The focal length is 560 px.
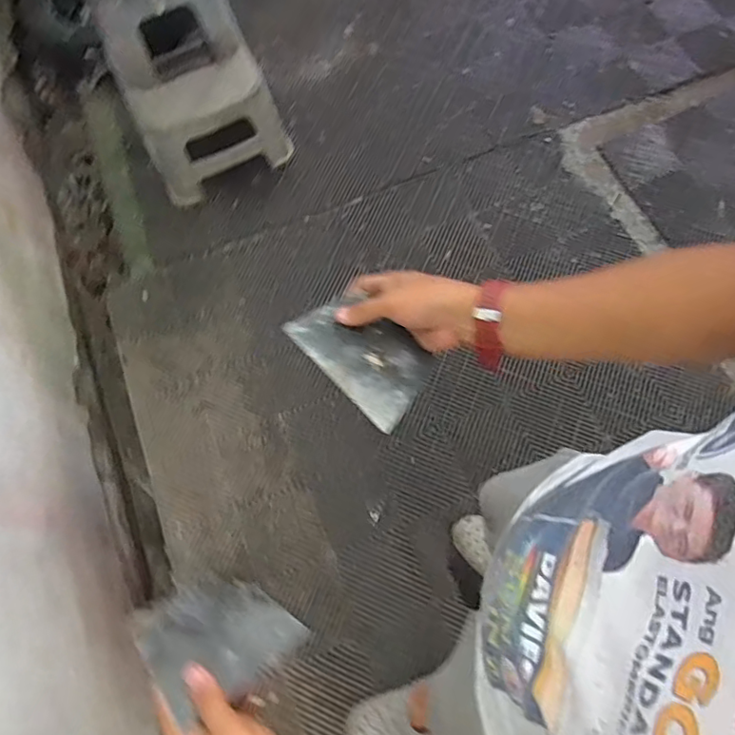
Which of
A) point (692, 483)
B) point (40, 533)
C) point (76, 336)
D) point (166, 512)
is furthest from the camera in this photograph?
point (76, 336)

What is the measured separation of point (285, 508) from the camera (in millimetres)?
1502

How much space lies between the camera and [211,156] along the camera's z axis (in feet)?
5.616

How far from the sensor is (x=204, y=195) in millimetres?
1794

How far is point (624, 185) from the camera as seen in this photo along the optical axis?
1830mm

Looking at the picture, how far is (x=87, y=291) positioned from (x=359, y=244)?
955 mm

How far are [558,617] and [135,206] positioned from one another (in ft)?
6.306

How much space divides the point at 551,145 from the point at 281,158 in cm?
91.5

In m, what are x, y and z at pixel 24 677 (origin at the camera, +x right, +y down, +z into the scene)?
(-0.597, 0.535, 0.979)

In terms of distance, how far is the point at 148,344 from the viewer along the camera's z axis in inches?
64.84

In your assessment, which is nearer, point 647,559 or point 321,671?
point 647,559

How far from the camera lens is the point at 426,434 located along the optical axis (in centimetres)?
157.0

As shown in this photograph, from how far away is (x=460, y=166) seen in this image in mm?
1866

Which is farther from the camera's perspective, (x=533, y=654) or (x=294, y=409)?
(x=294, y=409)

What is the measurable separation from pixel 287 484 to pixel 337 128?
126.0cm

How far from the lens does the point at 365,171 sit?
6.148ft

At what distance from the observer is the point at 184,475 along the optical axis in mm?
1542

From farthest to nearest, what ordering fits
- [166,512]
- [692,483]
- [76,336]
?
[76,336] > [166,512] > [692,483]

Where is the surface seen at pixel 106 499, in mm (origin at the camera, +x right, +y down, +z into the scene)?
(-726, 362, 1548)

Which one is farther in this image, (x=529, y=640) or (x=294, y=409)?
(x=294, y=409)

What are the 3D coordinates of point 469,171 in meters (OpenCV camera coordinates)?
(0.341, -0.664, 1.854)

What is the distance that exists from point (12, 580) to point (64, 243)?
1.268 metres

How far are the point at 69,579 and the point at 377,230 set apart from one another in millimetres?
1247
